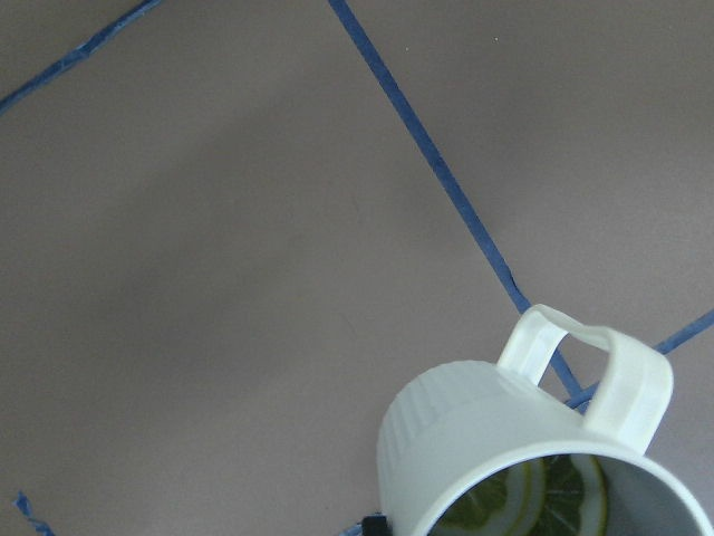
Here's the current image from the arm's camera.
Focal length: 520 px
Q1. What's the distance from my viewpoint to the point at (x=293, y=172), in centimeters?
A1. 36.2 centimeters.

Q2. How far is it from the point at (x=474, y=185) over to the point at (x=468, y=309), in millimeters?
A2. Estimated: 88 millimeters.

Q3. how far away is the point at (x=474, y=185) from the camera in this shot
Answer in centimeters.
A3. The point at (x=474, y=185) sits about 36.4 centimeters away.

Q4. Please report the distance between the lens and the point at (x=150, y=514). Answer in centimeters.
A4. Maybe 39.0 centimeters.

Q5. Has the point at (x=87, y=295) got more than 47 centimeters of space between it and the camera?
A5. No

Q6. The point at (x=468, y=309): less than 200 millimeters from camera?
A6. No

